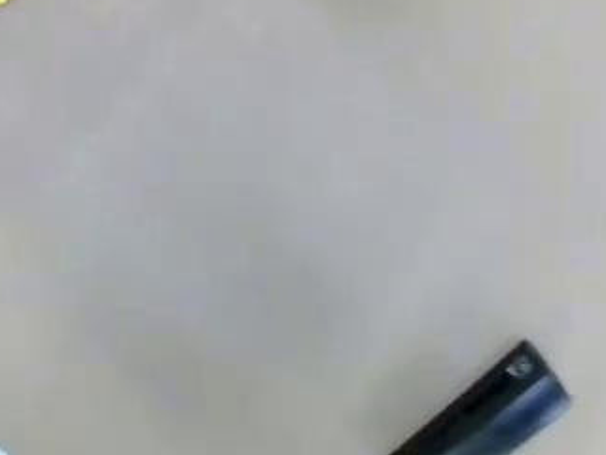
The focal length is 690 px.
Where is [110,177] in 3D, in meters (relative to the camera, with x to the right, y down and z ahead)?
(-0.112, -0.030, 0.392)

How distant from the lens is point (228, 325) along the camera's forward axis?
402 mm

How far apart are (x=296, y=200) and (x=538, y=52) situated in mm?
178

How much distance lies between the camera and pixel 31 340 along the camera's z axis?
39.4 cm

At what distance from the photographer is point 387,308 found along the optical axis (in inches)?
16.07

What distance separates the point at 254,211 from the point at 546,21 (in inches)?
8.59

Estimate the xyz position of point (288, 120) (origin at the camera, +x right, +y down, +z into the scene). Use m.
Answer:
(-0.008, -0.062, 0.397)

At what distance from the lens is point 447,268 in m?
0.41

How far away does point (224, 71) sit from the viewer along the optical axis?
1.289 ft

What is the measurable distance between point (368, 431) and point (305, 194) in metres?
0.15

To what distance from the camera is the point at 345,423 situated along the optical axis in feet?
1.35

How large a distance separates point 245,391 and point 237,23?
0.22 metres

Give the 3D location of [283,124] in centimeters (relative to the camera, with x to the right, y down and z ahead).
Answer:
(-1.1, -6.0, 39.7)

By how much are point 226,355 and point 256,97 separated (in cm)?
15.3

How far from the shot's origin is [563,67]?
0.41 meters

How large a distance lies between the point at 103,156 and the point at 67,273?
74 mm

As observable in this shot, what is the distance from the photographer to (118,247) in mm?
395

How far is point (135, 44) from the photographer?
388 millimetres
